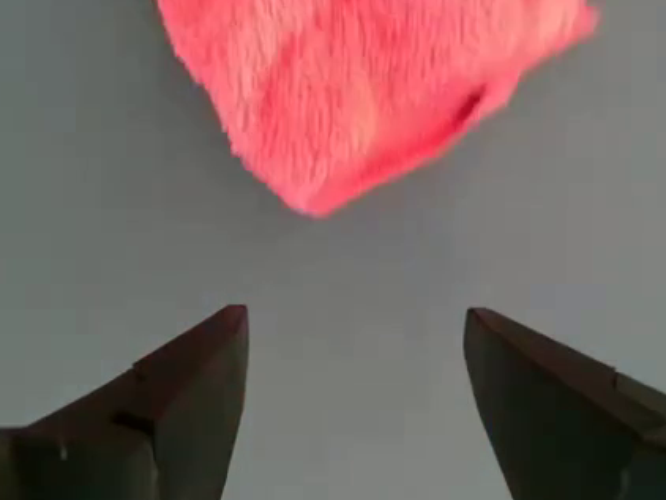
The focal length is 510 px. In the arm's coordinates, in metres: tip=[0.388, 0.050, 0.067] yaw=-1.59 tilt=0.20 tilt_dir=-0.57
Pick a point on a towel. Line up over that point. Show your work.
Towel: at (354, 52)
Where the gripper would land: (315, 260)
Error right in the image: about 0.007 m
Error up in the image: about 0.063 m
Image right, in the arm's axes = (cos(yaw), sin(yaw)) = (cos(-1.59), sin(-1.59)) = (-0.019, -1.000)
Image up, in the arm's axes = (-sin(yaw), cos(yaw)) = (1.000, -0.019)
Move = error right * image right + error up * image up = 0.007 * (-0.019, -1.000) + 0.063 * (1.000, -0.019) = (0.063, -0.008) m
Target = tip + move = (0.388, 0.050) + (0.063, -0.008) = (0.451, 0.042) m
Length of the move = sqrt(0.063^2 + (-0.008)^2) = 0.064 m
Lined up before moving (within 0.02 m)? 0.064 >= 0.02, so no
